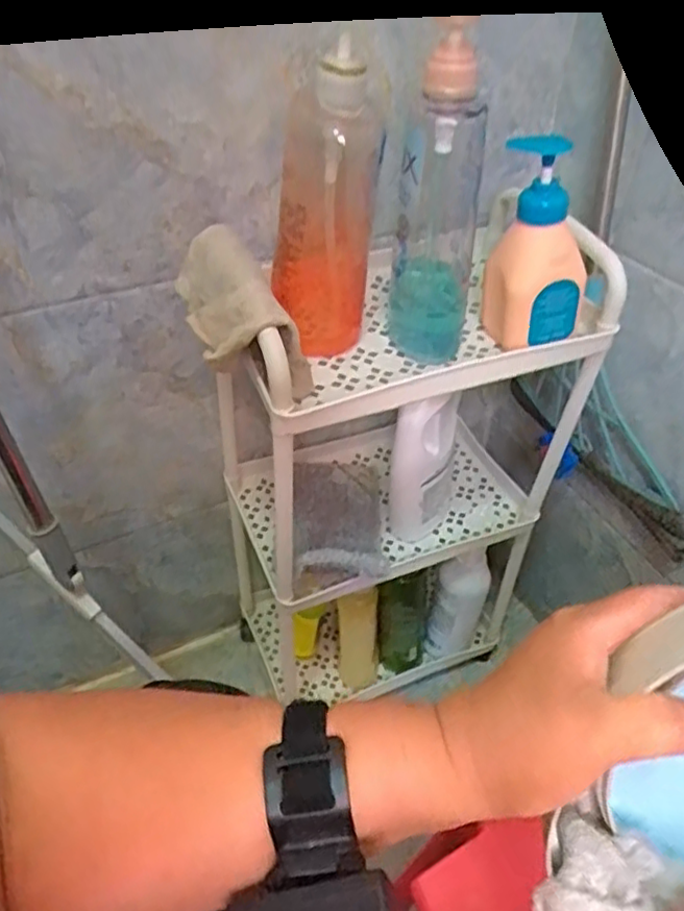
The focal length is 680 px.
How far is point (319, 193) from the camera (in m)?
0.493
